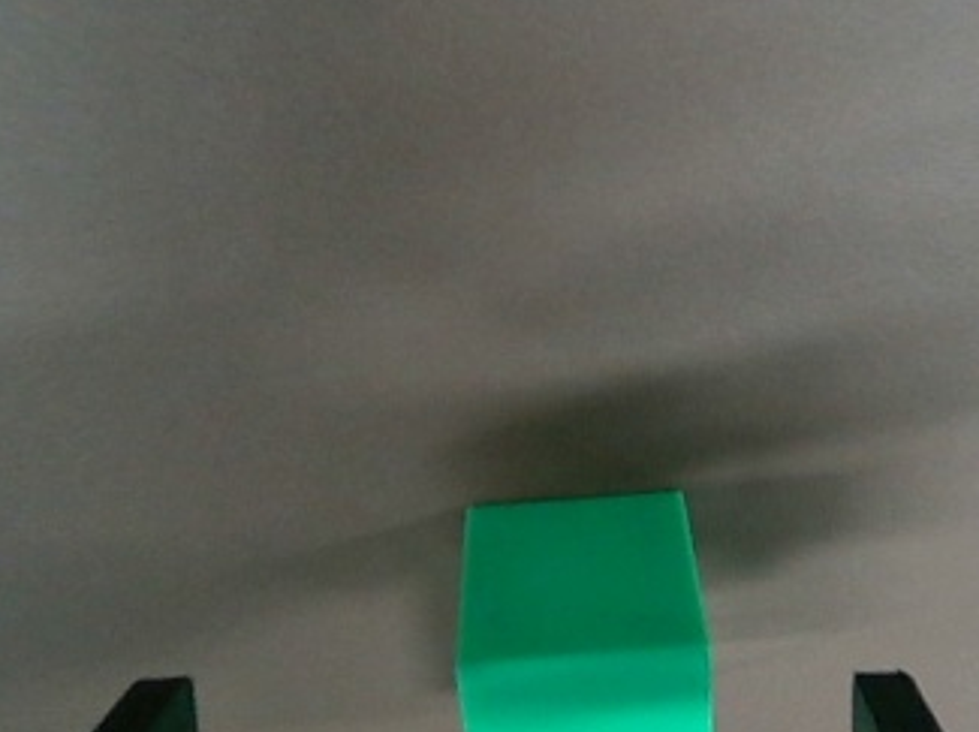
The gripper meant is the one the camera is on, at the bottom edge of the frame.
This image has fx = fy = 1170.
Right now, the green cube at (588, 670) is 12mm from the gripper tips.
